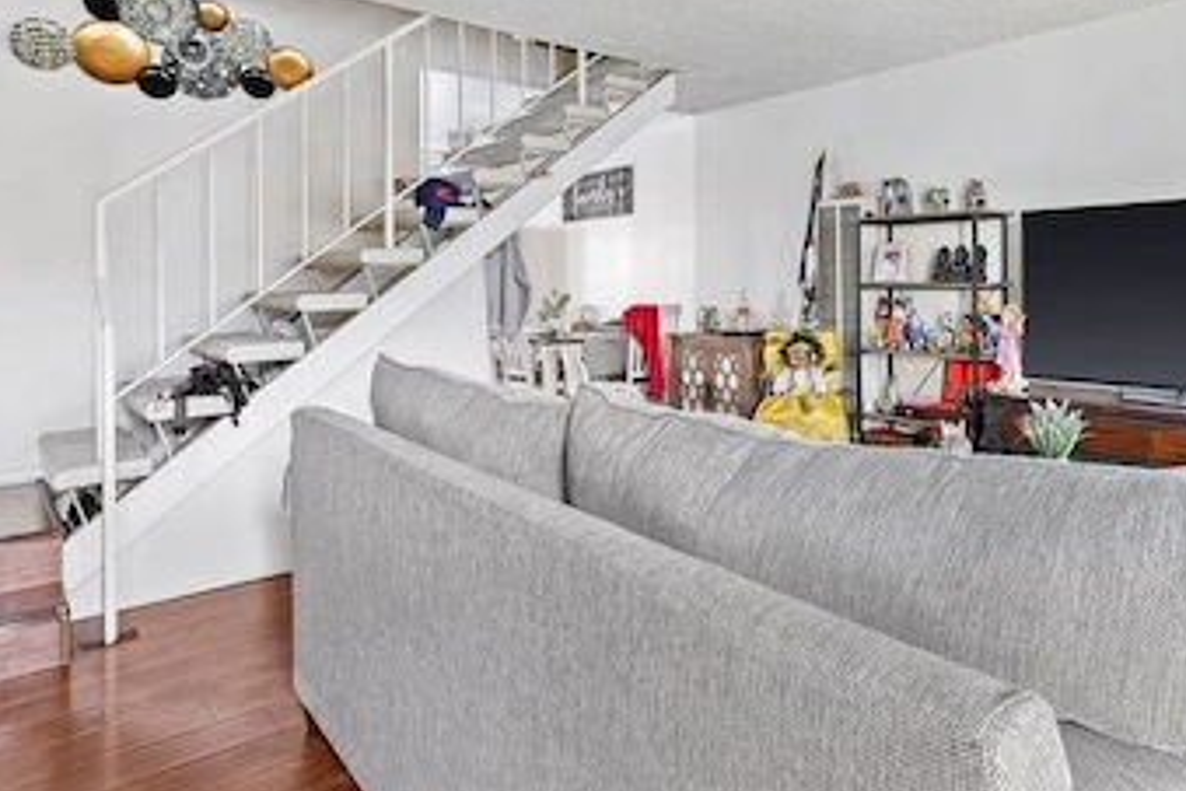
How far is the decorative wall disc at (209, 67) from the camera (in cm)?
387.3
